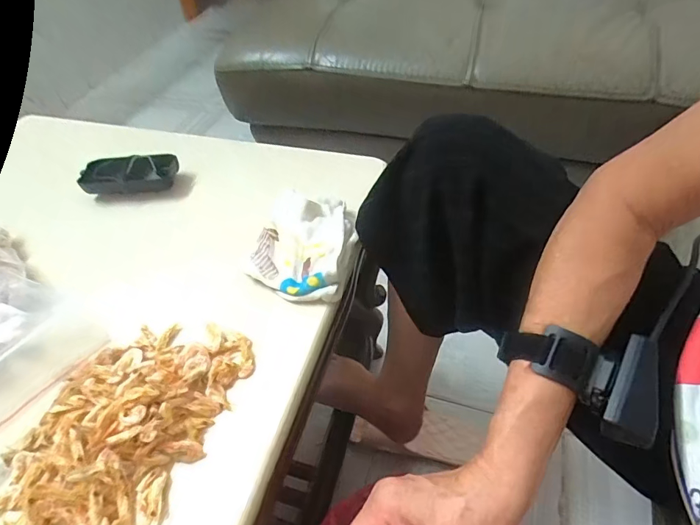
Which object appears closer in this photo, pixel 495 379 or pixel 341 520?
pixel 341 520

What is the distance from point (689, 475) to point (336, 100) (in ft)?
2.68

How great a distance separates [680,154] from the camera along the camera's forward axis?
0.27 m

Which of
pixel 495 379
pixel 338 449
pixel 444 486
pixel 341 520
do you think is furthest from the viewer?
pixel 495 379

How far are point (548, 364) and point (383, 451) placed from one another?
1.723 feet

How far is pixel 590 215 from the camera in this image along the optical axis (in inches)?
12.42

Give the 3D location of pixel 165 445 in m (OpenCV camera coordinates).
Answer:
(-0.132, 0.132, 0.311)

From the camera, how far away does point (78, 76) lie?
176.3 cm

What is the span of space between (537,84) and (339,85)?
1.217ft

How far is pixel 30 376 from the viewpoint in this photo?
379mm

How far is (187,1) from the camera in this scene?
7.472 ft

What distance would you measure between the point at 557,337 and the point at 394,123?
722 millimetres

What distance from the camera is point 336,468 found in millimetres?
661

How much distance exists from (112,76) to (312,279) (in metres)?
1.86

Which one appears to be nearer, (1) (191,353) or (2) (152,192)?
(1) (191,353)

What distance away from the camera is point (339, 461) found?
0.67 metres

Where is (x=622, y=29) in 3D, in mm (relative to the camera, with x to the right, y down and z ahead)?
(468, -401, 742)

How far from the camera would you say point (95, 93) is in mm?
1798

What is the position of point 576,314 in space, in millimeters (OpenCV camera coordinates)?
(157, 36, 299)

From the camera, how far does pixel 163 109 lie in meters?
1.77

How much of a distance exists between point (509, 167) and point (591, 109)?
0.56m

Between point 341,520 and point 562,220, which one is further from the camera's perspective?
point 341,520

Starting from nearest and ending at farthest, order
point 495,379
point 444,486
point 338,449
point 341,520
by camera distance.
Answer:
point 444,486
point 341,520
point 338,449
point 495,379
